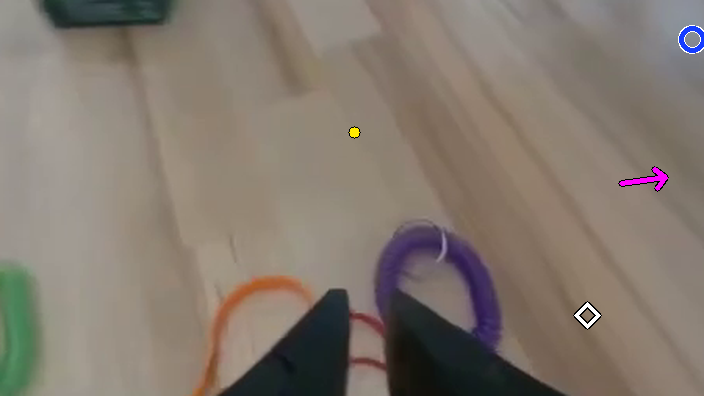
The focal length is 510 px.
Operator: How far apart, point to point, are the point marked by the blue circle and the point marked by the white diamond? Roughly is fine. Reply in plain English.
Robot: 7 inches or so.
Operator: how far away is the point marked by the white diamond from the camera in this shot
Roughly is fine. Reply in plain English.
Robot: It's 8 inches away.
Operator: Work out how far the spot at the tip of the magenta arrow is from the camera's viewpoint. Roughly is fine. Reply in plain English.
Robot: I'd estimate 9 inches.
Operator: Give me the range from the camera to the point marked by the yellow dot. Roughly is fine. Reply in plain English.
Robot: 10 inches or so.
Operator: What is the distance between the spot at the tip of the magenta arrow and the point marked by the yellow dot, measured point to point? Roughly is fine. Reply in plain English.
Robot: 6 inches
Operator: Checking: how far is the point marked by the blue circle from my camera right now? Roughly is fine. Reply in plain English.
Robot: The depth is 11 inches.
